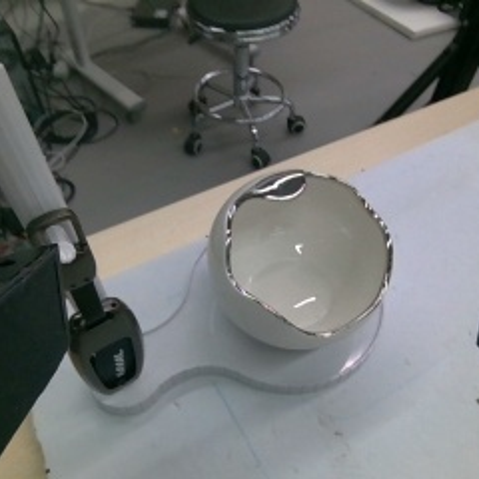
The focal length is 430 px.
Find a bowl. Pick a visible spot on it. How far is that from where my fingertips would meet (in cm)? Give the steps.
Where the fingertips would meet: pixel (266, 268), depth ≈ 11.4 cm
Bowl: pixel (302, 252), depth ≈ 36.6 cm
Ahead = object depth − fingertip depth = 36.6 − 11.4 = 25.2 cm
Right of the fingertips ≈ 5.1 cm
Down from the fingertips ≈ 0.3 cm
Distance = √(ahead² + right² + down²) = √(25.2² + 5.1² + 0.3²) = 25.7 cm
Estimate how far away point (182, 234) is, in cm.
45.5
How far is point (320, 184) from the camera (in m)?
0.330
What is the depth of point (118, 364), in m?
0.261
